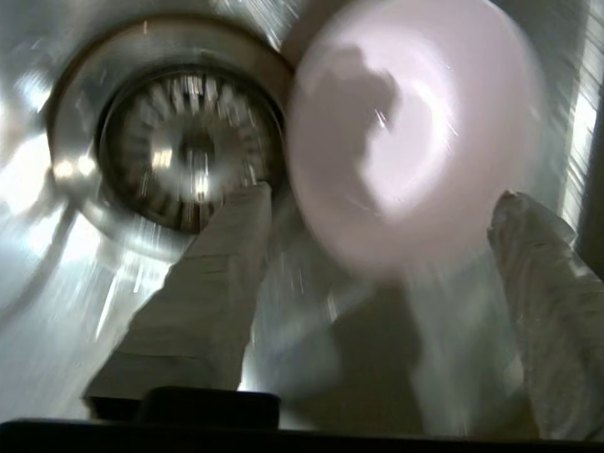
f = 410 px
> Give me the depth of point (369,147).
About 0.248 m.
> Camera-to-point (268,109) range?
Approximately 0.218 m.
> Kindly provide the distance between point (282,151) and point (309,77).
Best guess: 0.046 m.
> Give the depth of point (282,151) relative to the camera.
Approximately 0.221 m.
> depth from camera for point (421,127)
Maybe 0.250 m.
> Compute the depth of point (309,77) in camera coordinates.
0.229 m.
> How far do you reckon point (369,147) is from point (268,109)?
Straight line: 0.067 m.
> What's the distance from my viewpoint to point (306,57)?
Roughly 0.226 m.
